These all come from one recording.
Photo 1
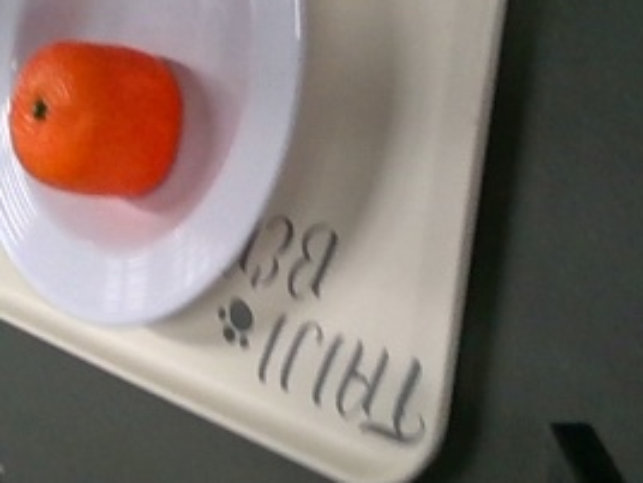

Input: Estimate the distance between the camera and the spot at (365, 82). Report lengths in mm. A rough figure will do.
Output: around 343 mm
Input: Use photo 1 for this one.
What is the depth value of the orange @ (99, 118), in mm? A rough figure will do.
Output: around 367 mm
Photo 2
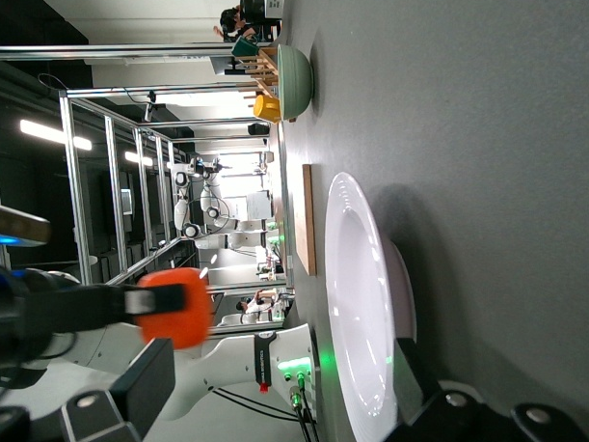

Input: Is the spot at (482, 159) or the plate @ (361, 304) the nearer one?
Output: the spot at (482, 159)
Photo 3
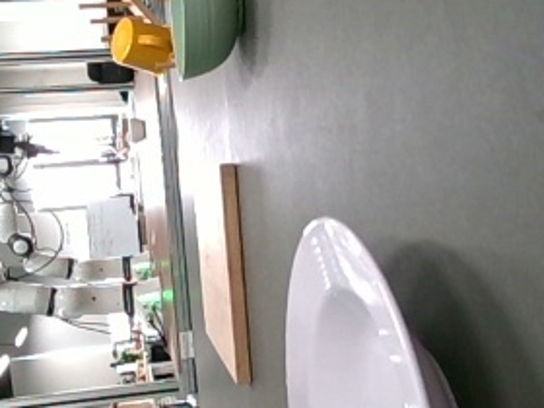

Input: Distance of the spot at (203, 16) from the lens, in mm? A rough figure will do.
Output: around 655 mm
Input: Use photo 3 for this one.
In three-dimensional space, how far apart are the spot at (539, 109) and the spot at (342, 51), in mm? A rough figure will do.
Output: around 193 mm
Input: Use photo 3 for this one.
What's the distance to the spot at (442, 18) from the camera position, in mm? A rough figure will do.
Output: around 278 mm
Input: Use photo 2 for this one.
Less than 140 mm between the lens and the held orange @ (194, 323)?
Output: no
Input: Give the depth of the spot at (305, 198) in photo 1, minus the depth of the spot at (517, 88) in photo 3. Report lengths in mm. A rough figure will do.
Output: 135 mm
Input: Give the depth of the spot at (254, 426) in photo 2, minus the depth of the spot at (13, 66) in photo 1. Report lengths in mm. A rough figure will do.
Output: 472 mm
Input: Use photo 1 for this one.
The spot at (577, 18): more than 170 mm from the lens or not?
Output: yes
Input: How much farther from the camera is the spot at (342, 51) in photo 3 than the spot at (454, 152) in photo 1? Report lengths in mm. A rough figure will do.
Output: 81 mm
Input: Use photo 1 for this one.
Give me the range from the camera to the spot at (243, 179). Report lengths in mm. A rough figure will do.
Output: around 341 mm
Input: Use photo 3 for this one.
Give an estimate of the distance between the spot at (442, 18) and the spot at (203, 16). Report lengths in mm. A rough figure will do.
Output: around 407 mm
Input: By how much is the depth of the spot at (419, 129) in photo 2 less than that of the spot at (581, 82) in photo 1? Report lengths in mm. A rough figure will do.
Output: 63 mm
